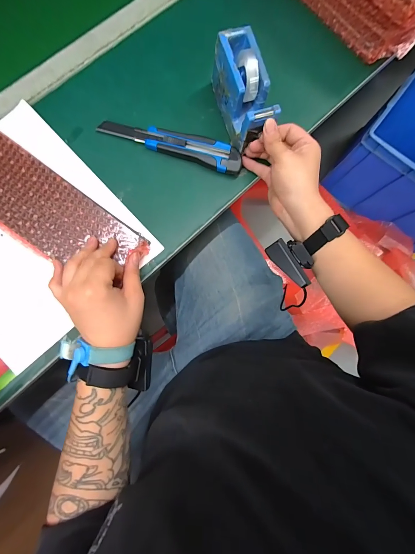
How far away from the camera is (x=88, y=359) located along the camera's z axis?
0.296m

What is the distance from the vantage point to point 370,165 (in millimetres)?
944

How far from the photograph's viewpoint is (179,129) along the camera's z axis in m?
0.399

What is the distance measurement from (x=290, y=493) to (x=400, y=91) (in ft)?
3.907

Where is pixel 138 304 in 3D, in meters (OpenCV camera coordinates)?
(-0.084, 0.033, 0.316)

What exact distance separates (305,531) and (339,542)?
0.017 metres

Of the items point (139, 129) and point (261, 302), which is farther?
point (261, 302)

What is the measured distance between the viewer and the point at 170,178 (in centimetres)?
39.2

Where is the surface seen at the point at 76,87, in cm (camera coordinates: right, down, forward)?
(-19.7, -28.5, 39.4)

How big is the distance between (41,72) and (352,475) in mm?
588

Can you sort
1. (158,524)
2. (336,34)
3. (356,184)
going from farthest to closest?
(356,184), (336,34), (158,524)

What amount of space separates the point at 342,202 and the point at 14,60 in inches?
46.79

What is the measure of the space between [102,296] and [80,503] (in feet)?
0.781

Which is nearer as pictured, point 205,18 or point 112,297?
point 112,297

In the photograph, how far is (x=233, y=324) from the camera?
45.6 cm

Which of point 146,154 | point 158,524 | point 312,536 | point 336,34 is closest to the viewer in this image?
point 312,536

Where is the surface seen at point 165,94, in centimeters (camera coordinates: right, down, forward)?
(-6.5, -27.8, 39.9)

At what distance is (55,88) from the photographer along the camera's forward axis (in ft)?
1.295

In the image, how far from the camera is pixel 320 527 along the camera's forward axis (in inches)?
5.55

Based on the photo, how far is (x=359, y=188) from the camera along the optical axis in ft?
3.452

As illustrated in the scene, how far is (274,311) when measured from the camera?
1.513 feet

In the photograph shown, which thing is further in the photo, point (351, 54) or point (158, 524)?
point (351, 54)

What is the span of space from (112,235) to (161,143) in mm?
155
